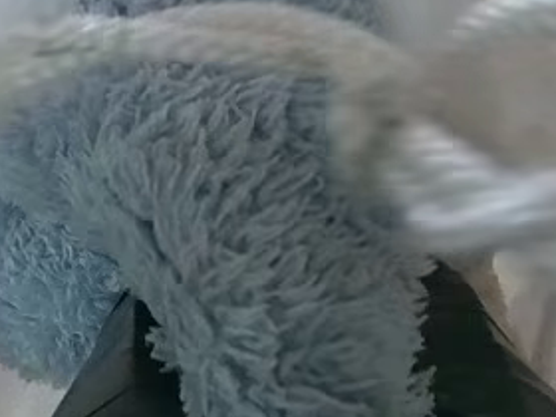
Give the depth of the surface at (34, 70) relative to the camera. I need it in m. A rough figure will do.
roughly 0.07 m
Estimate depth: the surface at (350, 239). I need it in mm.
roughly 63 mm
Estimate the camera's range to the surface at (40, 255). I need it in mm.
roughly 89 mm
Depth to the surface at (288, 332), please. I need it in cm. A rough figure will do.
roughly 6 cm
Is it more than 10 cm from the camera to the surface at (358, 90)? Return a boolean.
false
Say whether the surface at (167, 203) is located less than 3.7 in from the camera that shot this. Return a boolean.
true
